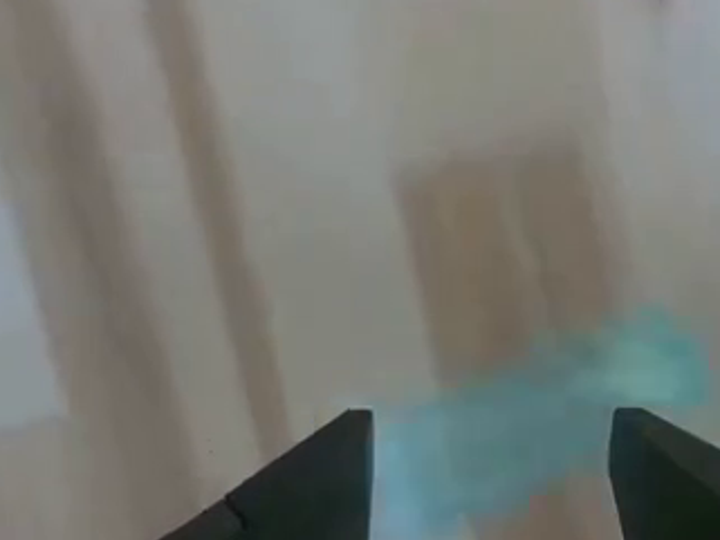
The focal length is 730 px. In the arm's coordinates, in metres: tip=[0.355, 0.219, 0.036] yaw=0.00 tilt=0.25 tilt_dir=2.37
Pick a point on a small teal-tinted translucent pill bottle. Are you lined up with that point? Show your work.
Small teal-tinted translucent pill bottle: pixel (530, 424)
Where the gripper would land: (514, 360)
Offset right in the image ~ 0.003 m
Offset up in the image ~ -0.014 m
Image right, in the arm's axes = (cos(yaw), sin(yaw)) = (cos(0.00), sin(0.00)) = (1.000, 0.000)
Image up, in the arm's axes = (-sin(yaw), cos(yaw)) = (0.000, 1.000)
Move = offset right * image right + offset up * image up = 0.003 * (1.000, 0.000) + (-0.014) * (0.000, 1.000) = (0.003, -0.014) m
Goal = tip + move = (0.355, 0.219) + (0.003, -0.014) = (0.358, 0.205) m
Length of the move = sqrt(0.003**2 + (-0.014)**2) = 0.014 m
Lined up (within 0.02 m)? 0.014 < 0.02, so yes
